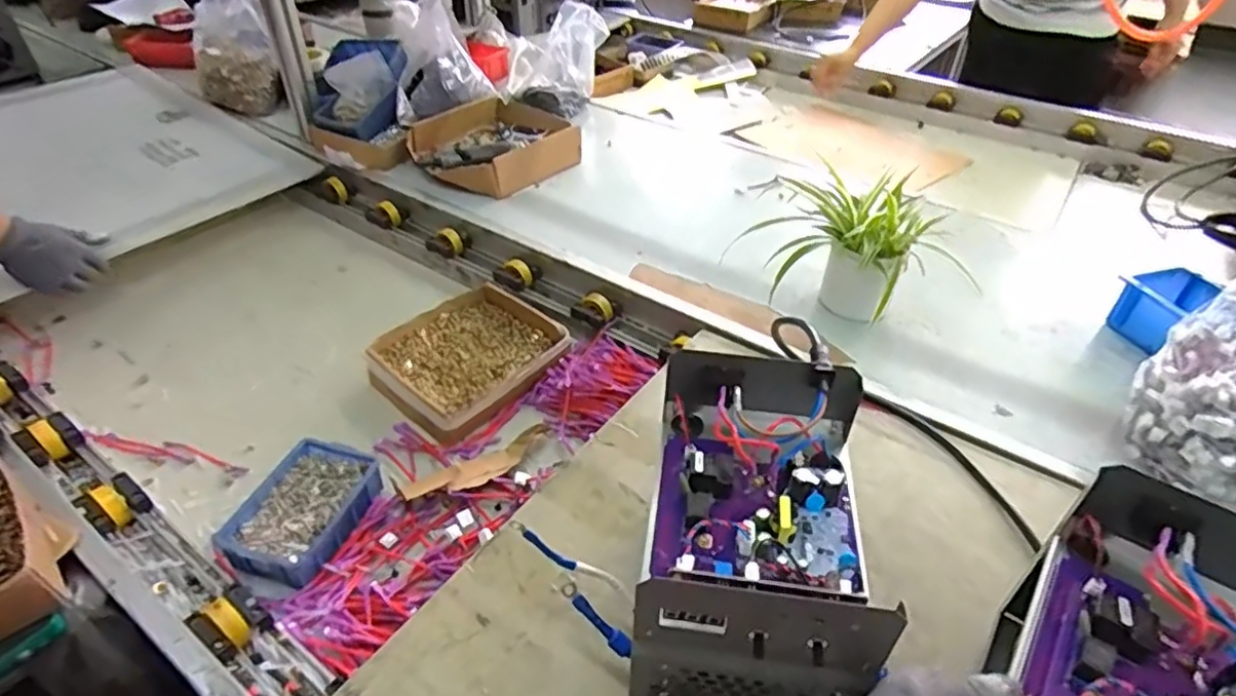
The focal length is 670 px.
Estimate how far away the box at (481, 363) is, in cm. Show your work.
Endpoints: (395, 406), (532, 306)
Physical size: about 23.0 cm
Size in pixels = sqrt((532 - 395)^2 + (406 - 306)^2) = 170 px
Depth = focal length * physical size / size in pixels = 670 * 23.0 / 170 = 90.6 cm
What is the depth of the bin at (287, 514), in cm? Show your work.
Endpoints: (358, 450), (247, 573)
Physical size: about 17.5 cm
Size in pixels = sqrt((358 - 247)^2 + (573 - 450)^2) = 166 px
Depth = focal length * physical size / size in pixels = 670 * 17.5 / 166 = 70.6 cm
